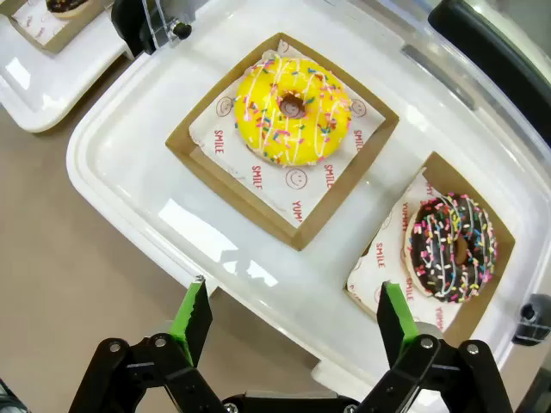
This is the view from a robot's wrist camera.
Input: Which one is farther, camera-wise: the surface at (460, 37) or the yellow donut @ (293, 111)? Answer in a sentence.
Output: It's the yellow donut @ (293, 111).
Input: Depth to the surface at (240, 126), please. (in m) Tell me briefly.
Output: 0.229 meters.
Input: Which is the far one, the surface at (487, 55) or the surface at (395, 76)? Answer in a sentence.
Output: It's the surface at (395, 76).
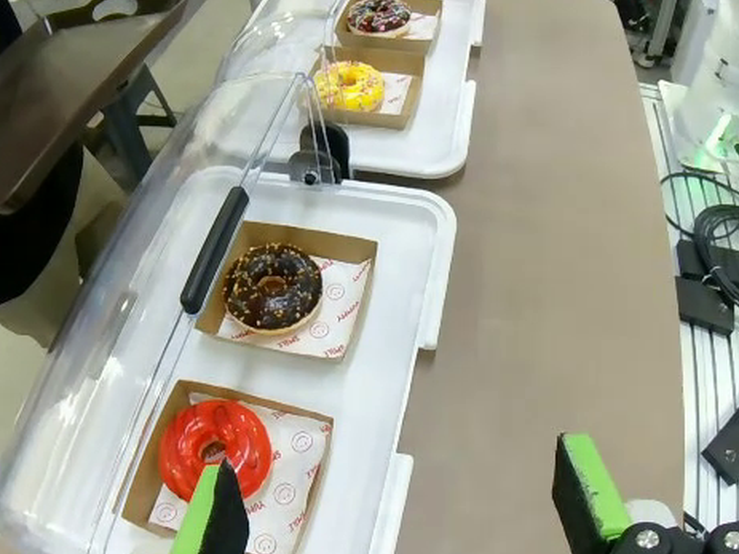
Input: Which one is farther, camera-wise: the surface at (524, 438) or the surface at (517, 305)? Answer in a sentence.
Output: It's the surface at (517, 305).
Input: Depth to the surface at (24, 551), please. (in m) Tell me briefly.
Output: 0.279 meters.
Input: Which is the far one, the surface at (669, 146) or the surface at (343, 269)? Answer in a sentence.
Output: It's the surface at (669, 146).
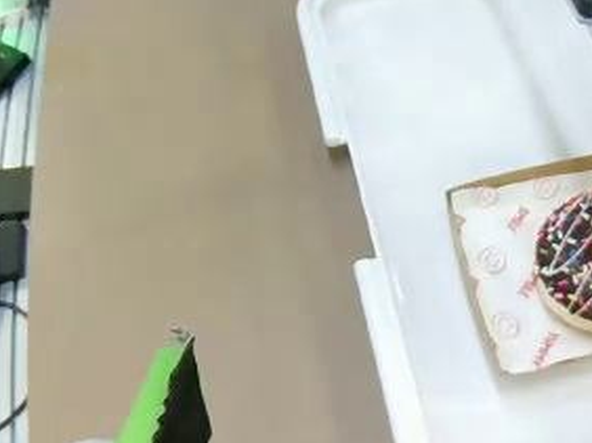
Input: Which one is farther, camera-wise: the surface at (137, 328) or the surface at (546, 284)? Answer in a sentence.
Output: It's the surface at (137, 328).
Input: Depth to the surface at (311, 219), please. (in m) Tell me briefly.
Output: 0.530 meters.
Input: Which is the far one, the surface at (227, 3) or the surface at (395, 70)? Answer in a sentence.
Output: It's the surface at (227, 3).
